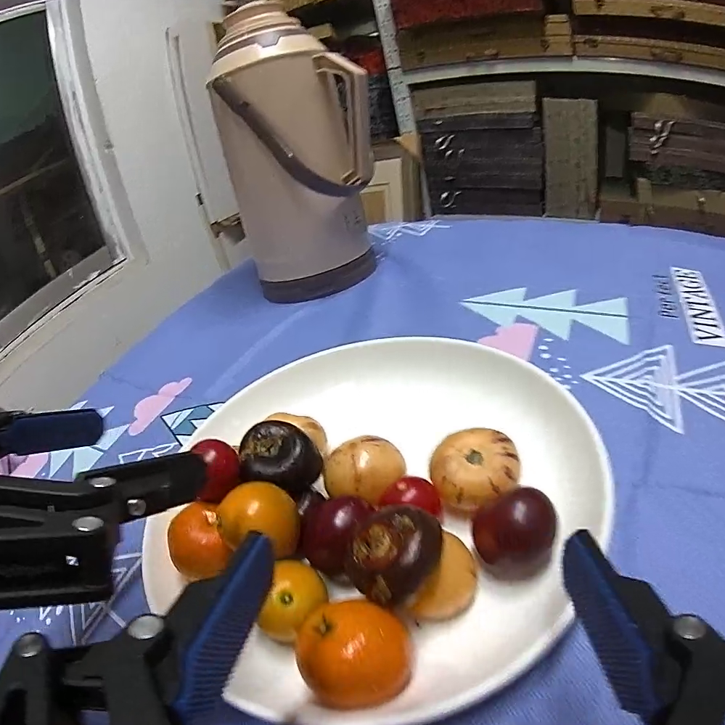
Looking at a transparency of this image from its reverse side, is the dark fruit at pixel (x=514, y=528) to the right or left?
left
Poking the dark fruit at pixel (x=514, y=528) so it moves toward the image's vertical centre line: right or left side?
right
